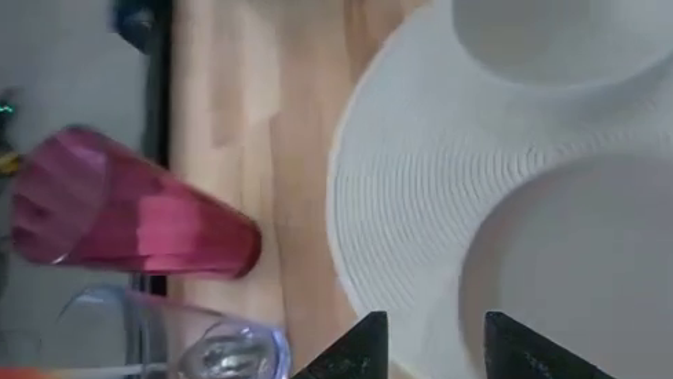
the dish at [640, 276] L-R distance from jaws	Right: 14.2 centimetres.
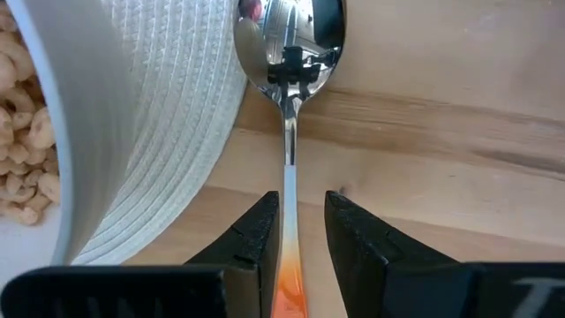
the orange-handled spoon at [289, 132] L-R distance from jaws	Left: 1.0 centimetres.
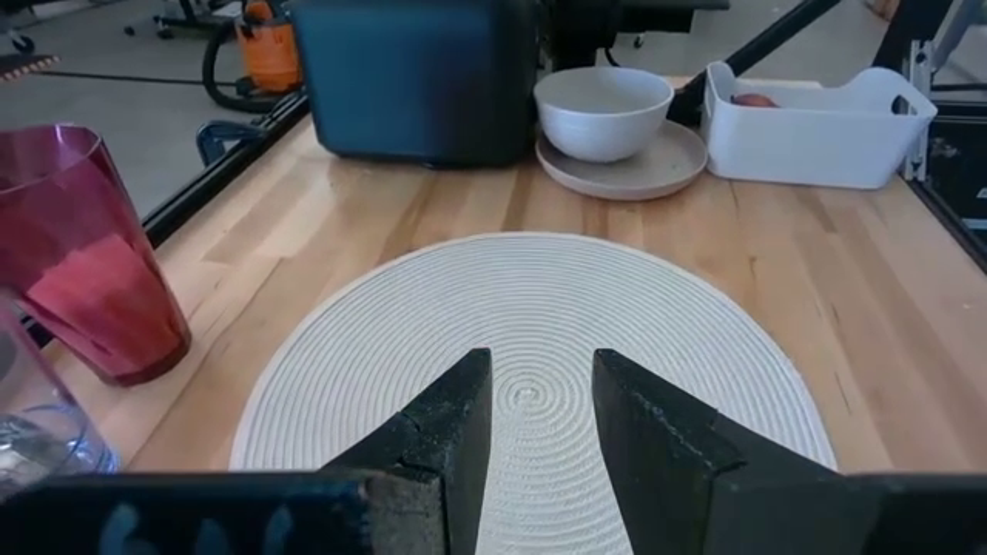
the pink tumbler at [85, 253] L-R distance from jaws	Left: 24.4 centimetres.
